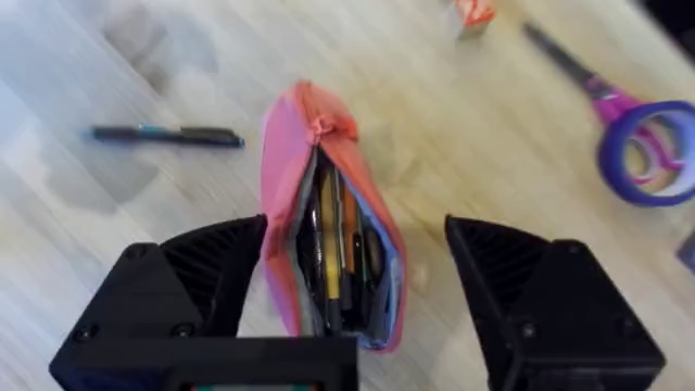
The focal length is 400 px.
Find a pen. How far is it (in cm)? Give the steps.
Location: (168, 135)
Edges: (83, 133), (242, 138)
Size in pixels = sqrt((242 - 83)**2 + (138 - 133)**2) = 159 px
Real size ~ 14.6 cm
Distance = focal length * real size / size in pixels = 400 * 14.6 / 159 = 36.7 cm
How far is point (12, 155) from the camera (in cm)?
35.7
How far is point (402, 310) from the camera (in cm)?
29.8
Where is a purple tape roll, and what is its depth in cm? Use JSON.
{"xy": [652, 152], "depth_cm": 38.2}
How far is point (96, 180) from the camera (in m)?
0.360
